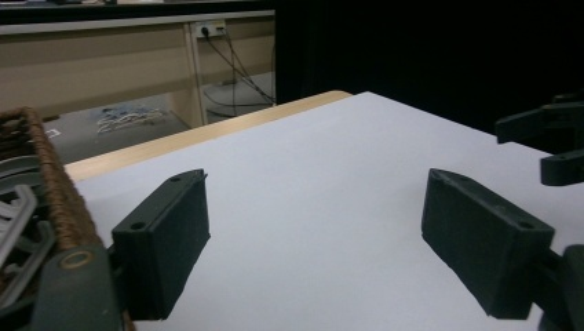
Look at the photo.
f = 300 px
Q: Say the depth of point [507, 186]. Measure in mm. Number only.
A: 398
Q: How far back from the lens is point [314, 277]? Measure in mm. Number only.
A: 273
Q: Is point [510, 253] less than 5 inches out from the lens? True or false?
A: true
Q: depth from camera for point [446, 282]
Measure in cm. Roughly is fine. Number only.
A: 27
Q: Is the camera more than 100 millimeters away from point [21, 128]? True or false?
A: true
